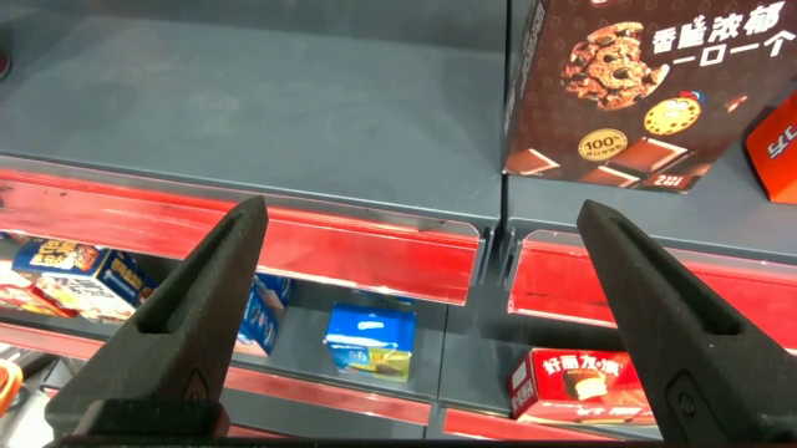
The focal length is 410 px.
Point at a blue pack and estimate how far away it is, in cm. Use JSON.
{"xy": [369, 337], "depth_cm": 45.2}
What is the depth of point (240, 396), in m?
0.620
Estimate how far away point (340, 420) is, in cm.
60.0
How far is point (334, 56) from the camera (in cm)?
26.9
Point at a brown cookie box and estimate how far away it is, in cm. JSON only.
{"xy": [554, 112], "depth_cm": 17.3}
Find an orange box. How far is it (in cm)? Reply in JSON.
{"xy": [773, 137], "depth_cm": 19.5}
